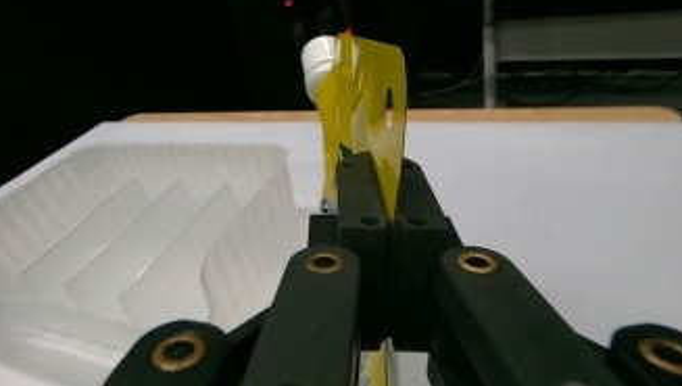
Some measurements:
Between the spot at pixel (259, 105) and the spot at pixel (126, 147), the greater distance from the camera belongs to the spot at pixel (259, 105).
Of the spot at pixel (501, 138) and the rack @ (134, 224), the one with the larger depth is the spot at pixel (501, 138).
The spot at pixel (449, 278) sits 7.1 cm from the camera.
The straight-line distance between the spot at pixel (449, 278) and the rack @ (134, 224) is 32.6 cm.
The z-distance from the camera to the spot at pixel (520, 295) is 6.5 cm.
